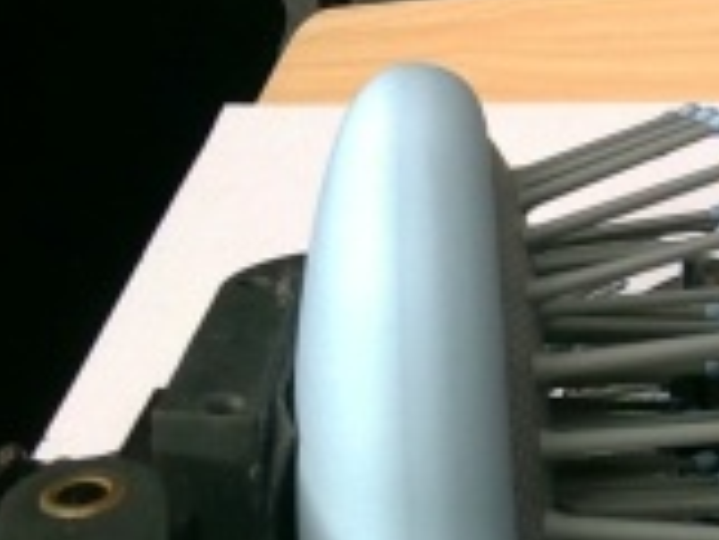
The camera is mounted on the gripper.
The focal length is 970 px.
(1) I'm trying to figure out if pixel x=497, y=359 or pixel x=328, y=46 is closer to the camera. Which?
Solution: Pixel x=497, y=359
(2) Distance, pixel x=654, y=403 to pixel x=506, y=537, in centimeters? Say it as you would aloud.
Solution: Three centimetres
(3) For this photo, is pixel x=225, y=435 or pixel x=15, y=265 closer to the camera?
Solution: Pixel x=225, y=435
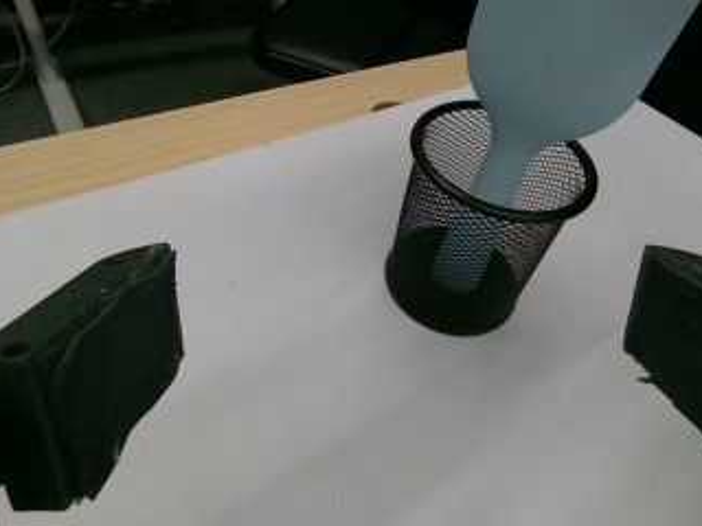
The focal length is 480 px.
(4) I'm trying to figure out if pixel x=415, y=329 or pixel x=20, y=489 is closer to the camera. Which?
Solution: Pixel x=20, y=489
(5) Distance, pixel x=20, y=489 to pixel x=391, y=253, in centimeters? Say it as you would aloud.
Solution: Twenty-three centimetres
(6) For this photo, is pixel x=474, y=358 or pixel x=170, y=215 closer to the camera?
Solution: Pixel x=474, y=358
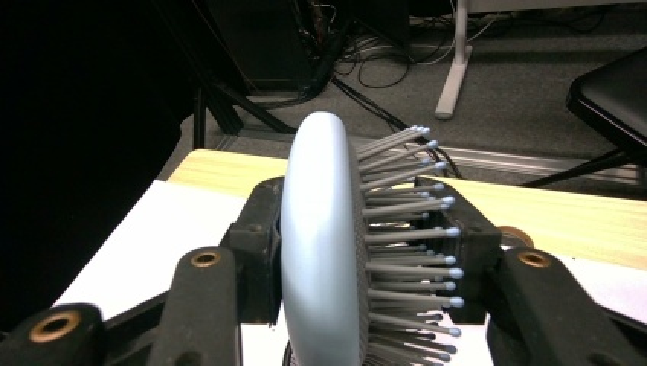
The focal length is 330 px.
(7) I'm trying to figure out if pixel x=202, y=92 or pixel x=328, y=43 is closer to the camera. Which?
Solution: Pixel x=202, y=92
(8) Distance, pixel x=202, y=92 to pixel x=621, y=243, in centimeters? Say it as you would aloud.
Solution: One hundred forty-nine centimetres
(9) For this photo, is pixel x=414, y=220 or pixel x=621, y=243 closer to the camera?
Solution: Pixel x=414, y=220
